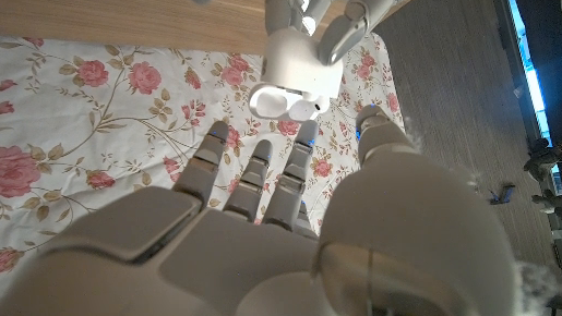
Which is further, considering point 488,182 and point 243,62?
point 488,182

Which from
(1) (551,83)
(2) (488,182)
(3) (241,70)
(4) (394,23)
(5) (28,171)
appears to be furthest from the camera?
(4) (394,23)

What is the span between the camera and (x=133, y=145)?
1.746 feet

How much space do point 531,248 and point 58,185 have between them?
2208mm

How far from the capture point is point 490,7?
4.499 feet

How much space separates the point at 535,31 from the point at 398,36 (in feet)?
2.40

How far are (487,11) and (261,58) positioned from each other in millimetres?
1525

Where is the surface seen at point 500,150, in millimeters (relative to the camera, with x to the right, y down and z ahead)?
(1384, -40, 1434)

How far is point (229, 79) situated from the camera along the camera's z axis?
0.67 meters

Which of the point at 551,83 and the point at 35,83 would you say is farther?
the point at 551,83

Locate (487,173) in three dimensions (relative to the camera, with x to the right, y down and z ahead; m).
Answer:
(1.360, 0.097, 1.499)

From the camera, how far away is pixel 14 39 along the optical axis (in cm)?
46.0

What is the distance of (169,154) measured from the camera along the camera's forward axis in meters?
0.56

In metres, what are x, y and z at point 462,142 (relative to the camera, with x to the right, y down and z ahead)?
(1.248, -0.099, 1.585)

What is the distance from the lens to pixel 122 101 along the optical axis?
21.00 inches

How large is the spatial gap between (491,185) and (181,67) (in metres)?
1.88

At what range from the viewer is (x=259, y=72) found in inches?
28.89

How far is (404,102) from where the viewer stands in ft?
5.95

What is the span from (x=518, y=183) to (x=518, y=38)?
2.570 ft

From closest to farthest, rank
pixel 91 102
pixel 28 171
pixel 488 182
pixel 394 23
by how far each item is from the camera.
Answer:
pixel 28 171 < pixel 91 102 < pixel 488 182 < pixel 394 23

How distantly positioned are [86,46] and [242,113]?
13.20 inches

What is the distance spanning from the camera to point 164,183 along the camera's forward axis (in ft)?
1.81

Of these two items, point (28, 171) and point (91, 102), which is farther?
point (91, 102)
